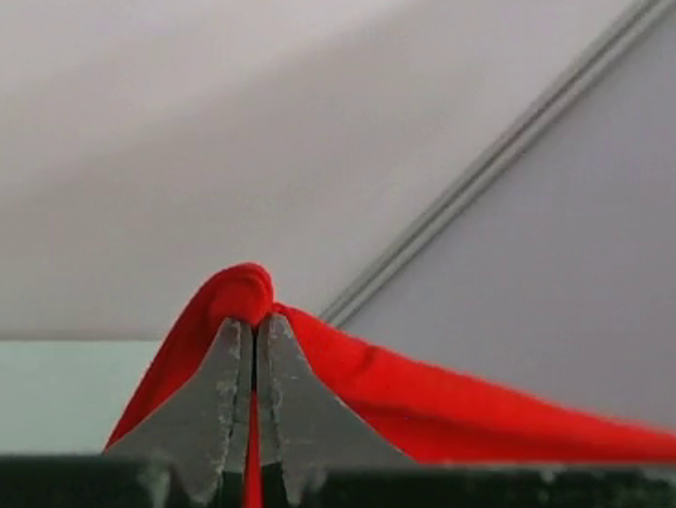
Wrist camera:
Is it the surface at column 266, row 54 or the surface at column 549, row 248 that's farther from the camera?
the surface at column 549, row 248
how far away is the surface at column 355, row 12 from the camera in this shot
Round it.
26 in
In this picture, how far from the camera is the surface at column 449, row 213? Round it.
40 in
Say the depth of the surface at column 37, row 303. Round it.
30 in
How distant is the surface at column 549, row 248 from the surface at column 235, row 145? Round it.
17 in
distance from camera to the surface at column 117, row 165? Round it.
26 in
